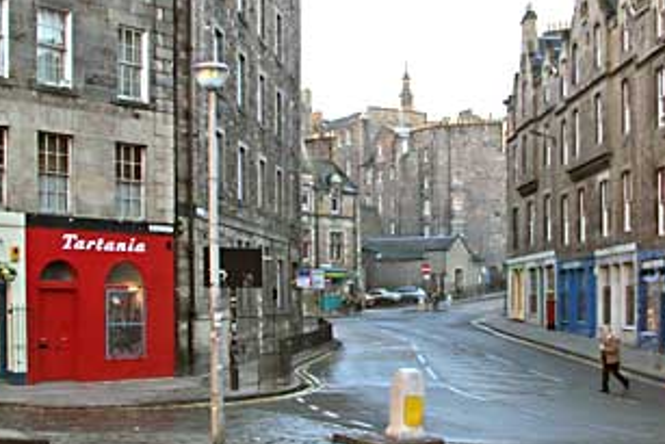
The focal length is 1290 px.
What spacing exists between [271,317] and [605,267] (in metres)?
14.2

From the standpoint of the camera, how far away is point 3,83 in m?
29.3

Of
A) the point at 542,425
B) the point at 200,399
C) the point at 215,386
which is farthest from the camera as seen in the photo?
the point at 200,399

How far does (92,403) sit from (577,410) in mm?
9056

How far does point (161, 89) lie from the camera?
3325 centimetres

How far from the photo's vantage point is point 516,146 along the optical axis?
72.2m

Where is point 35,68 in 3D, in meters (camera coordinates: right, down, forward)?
(-6.90, -3.59, 30.18)

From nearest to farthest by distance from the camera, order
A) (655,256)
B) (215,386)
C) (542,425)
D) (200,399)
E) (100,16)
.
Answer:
(215,386) < (542,425) < (200,399) < (100,16) < (655,256)

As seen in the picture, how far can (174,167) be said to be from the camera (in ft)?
110

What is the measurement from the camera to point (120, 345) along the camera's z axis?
3189cm

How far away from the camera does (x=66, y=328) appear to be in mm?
30855

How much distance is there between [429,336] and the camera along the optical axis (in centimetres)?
5484

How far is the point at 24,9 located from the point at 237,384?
998 centimetres

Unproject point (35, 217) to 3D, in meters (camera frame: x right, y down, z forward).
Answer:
(-6.81, -0.11, 29.97)

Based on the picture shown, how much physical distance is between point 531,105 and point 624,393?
40.7 m

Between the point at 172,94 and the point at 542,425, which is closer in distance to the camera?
the point at 542,425

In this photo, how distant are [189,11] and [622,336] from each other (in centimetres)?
2325

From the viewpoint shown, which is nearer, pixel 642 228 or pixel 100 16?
pixel 100 16

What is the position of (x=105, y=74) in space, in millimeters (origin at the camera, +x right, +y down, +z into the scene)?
(-5594, -3631, 31845)

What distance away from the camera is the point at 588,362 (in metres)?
40.0

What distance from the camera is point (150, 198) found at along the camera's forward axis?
32800mm

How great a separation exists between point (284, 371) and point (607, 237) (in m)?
24.9

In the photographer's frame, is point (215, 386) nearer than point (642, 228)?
Yes
